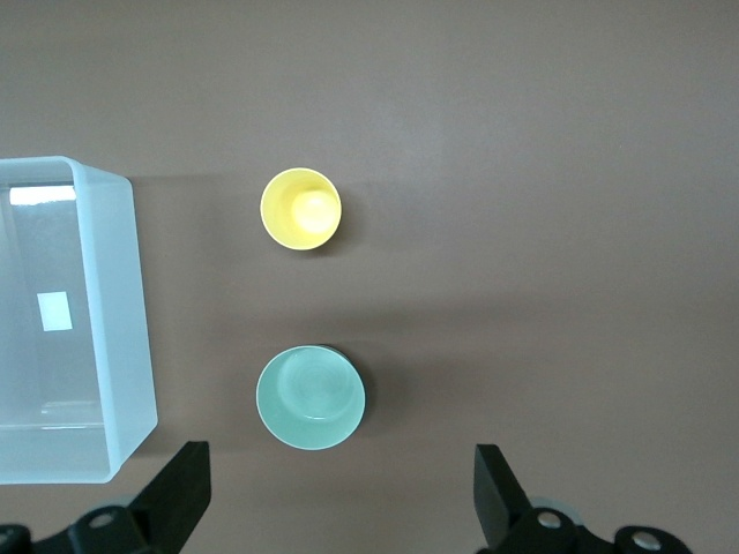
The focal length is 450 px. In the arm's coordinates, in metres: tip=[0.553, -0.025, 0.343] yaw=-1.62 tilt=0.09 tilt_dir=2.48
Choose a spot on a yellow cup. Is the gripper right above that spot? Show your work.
Yellow cup: at (301, 202)
Spot straight below the gripper: (381, 285)
Gap right in the image: about -0.086 m
Gap up in the image: about 0.095 m
Image right, in the arm's axes = (cos(yaw), sin(yaw)) = (cos(-1.62), sin(-1.62)) = (-0.049, -0.999)
Image up, in the arm's axes = (-sin(yaw), cos(yaw)) = (0.999, -0.049)
Move = gap right * image right + gap up * image up = -0.086 * (-0.049, -0.999) + 0.095 * (0.999, -0.049) = (0.099, 0.081) m
Target = tip + move = (0.553, -0.025) + (0.099, 0.081) = (0.652, 0.056) m
Length of the move = sqrt(0.099^2 + 0.081^2) = 0.128 m
Lined up (within 0.02 m)? 0.128 >= 0.02, so no
